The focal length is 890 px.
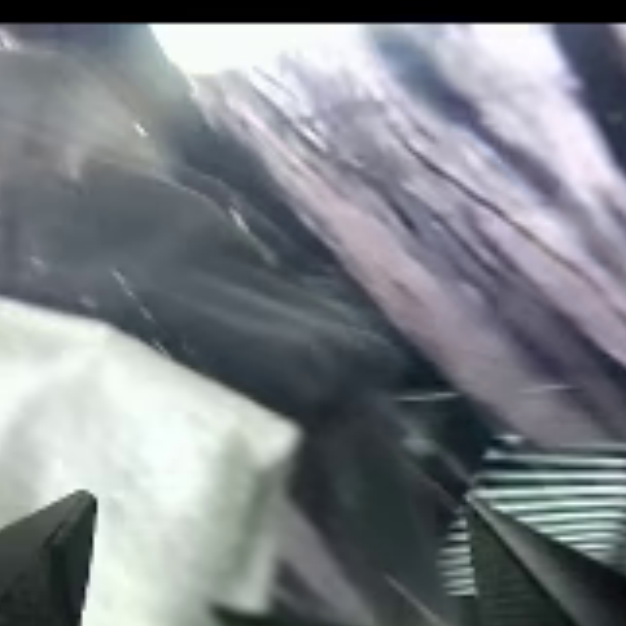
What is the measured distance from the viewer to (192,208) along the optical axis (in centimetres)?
18.6

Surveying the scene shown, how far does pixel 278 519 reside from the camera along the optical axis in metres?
0.23

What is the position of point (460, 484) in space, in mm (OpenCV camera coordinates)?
(32, 37, 194)

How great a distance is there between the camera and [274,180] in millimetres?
172

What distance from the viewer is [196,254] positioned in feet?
0.63

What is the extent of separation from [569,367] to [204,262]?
0.257 feet

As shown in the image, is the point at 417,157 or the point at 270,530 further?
the point at 270,530

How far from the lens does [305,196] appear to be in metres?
0.17

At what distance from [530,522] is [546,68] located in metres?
0.10

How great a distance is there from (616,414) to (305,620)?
12.9 centimetres

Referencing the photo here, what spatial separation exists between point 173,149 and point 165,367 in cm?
6.1

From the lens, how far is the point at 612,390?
0.16 meters

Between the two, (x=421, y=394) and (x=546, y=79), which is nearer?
(x=546, y=79)

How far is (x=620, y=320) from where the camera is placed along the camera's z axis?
154mm

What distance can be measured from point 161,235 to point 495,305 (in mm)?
74

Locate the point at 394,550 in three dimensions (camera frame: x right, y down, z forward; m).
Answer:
(0.020, 0.059, 0.217)

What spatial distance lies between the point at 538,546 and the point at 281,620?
0.445ft

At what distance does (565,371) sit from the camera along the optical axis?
0.16m

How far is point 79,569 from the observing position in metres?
0.15

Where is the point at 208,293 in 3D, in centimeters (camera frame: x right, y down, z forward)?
(-2.3, -0.4, 19.8)

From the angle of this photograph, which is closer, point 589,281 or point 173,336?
point 589,281
